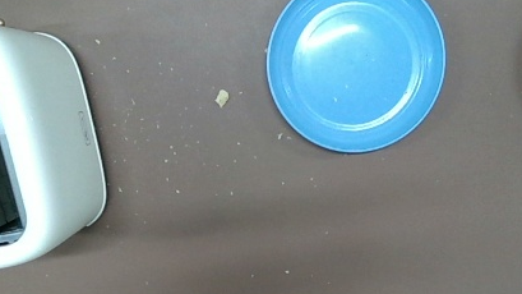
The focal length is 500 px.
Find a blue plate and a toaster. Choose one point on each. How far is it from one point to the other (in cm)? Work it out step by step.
Blue plate: pixel (356, 50), depth: about 56.3 cm
Toaster: pixel (4, 85), depth: about 42.4 cm
Offset in the image plane: about 33.8 cm
Depth offset = 56.3 - 42.4 = 13.9 cm
Total distance = sqrt(offset in the image plane^2 + depth offset^2) = sqrt(33.8^2 + 13.9^2) = 36.5 cm
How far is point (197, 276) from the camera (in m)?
0.620
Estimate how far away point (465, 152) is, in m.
0.588
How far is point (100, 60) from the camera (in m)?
0.578
